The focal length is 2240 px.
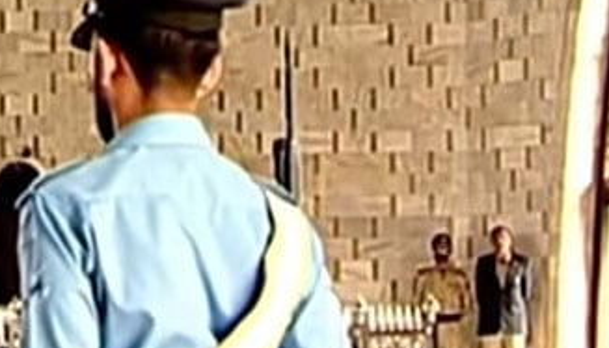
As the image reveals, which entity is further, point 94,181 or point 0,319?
point 0,319

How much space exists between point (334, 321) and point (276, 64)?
13922mm

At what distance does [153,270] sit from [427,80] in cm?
1369

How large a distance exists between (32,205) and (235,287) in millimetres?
313

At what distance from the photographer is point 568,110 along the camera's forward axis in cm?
1625

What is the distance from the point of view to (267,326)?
3.08 meters

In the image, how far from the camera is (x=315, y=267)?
3.15m

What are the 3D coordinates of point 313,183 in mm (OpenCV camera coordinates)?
(69, 70, 16754)

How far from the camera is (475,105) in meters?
16.5

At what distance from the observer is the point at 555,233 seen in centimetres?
1613

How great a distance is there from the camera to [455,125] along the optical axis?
1652 centimetres

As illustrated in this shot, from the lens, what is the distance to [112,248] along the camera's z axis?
3008 mm

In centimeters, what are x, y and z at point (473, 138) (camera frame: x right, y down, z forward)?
(124, -26, 1644)

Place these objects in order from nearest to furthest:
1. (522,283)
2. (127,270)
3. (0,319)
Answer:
(127,270) < (0,319) < (522,283)

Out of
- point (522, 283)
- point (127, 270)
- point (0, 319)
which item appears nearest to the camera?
point (127, 270)

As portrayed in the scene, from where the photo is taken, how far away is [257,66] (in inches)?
673

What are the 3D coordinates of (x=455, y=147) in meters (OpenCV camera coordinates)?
(1.11, -0.19, 16.50)

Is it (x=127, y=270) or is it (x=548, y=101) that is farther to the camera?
(x=548, y=101)

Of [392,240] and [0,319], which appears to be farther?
[392,240]

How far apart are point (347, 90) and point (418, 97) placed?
1.82 feet

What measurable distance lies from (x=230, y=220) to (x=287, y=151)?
1.24m

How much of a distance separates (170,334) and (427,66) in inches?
540

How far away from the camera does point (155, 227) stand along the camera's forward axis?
3048 millimetres
